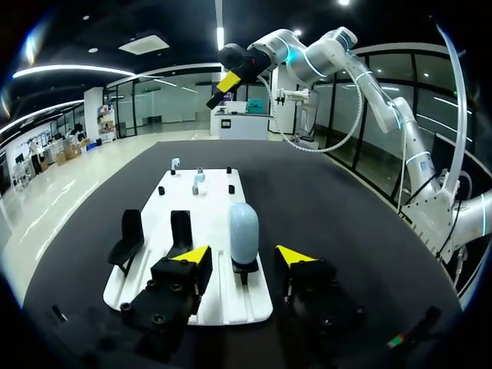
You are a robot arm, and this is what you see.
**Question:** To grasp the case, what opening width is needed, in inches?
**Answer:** About 0.8 in.

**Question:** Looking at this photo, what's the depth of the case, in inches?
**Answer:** About 4.3 in.

